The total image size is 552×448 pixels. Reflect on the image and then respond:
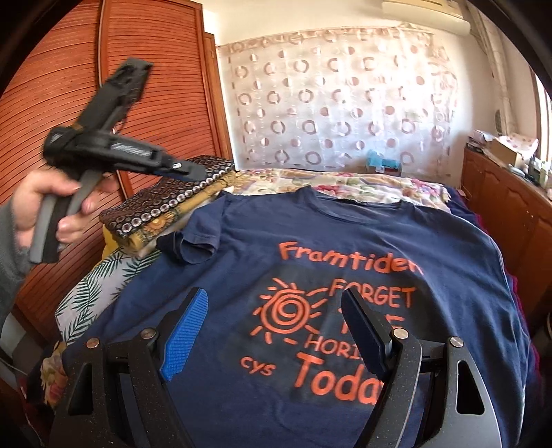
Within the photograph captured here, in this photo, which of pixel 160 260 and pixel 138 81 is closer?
pixel 138 81

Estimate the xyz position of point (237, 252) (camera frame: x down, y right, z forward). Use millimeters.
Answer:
(23, -54, 313)

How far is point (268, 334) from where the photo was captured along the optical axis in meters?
0.20

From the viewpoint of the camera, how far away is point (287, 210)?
15.89 inches

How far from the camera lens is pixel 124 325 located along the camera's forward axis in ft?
0.67

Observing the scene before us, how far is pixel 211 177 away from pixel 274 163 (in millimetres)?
1844

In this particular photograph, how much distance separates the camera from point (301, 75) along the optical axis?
60.08 inches

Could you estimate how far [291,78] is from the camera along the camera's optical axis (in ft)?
5.15

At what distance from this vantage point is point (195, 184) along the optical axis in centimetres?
38.4

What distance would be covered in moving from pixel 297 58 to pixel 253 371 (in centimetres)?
216.4

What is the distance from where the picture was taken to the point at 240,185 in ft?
3.97

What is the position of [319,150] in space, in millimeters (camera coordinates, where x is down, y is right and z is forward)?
(-824, 440, 1897)

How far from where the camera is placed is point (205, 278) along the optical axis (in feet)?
0.88

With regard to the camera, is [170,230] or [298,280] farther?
[170,230]

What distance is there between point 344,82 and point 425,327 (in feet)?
6.51

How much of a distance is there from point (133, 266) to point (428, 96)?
2.21 m

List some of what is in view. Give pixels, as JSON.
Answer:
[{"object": "wooden wardrobe", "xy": [70, 74]}]

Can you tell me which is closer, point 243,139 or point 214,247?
point 214,247
